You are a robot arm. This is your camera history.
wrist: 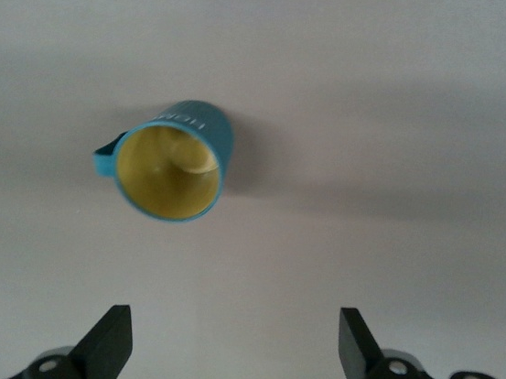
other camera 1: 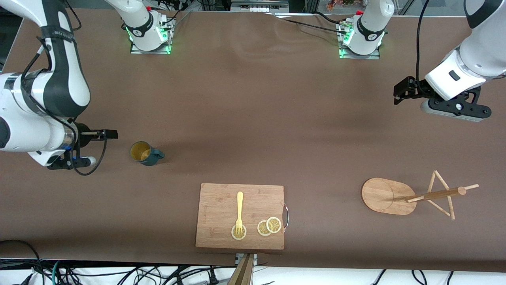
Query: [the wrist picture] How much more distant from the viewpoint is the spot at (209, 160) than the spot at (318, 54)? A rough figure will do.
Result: Approx. 5 centimetres
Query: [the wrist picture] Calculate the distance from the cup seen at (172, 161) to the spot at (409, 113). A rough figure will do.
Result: Approx. 24 centimetres
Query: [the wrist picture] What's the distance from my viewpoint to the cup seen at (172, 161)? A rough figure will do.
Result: Approx. 36 centimetres
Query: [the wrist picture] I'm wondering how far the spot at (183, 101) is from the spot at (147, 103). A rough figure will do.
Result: Approx. 4 centimetres
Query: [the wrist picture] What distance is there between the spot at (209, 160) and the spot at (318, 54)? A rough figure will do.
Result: Approx. 15 centimetres
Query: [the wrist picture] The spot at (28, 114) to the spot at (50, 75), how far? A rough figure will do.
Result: Approx. 5 centimetres
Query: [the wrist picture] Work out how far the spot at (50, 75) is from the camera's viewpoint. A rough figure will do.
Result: Approx. 34 centimetres
